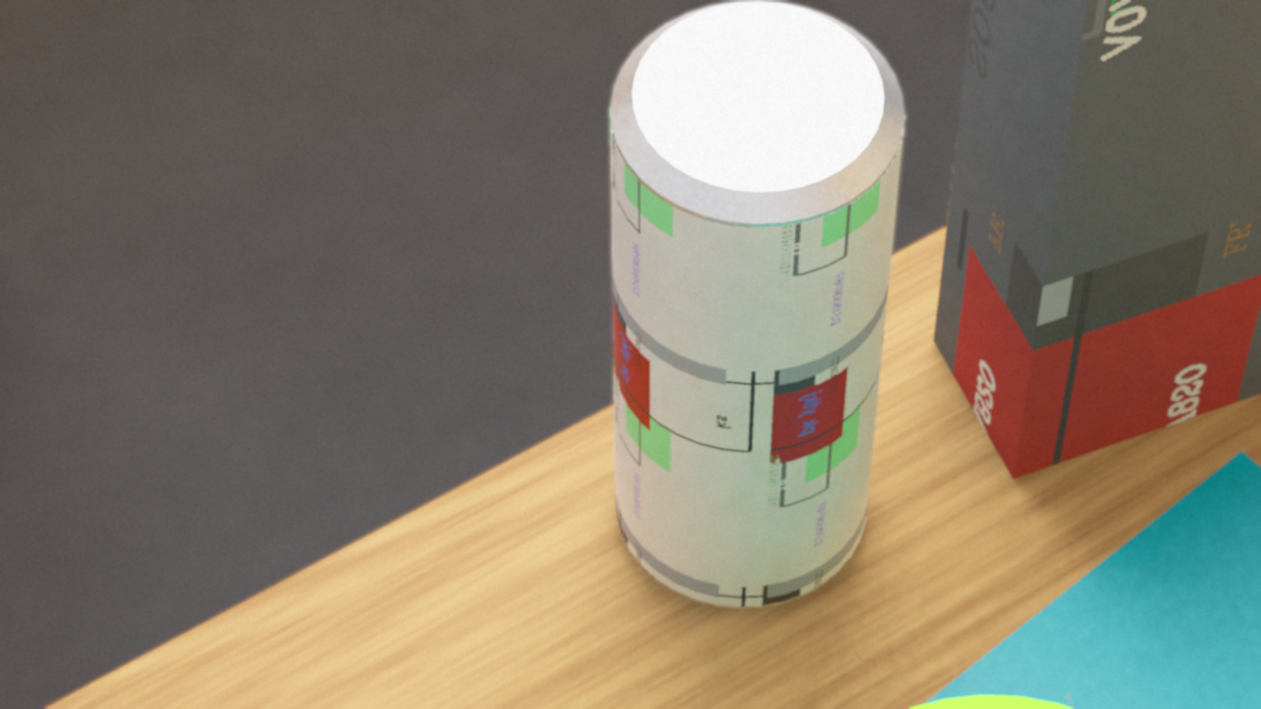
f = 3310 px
<question>what is distance of the surface at (284, 255) to the camera
Reply in plain English.</question>
<answer>Maybe 1.91 m.</answer>
<question>Tell me how far into the scene the can at pixel (750, 296) sits, measured from the camera. Reply in plain English.</question>
<answer>It's about 0.60 m away.</answer>
<question>Next, the distance between the surface at (120, 58) and the can at pixel (750, 296). Reply in plain English.</question>
<answer>Straight line: 1.46 m.</answer>
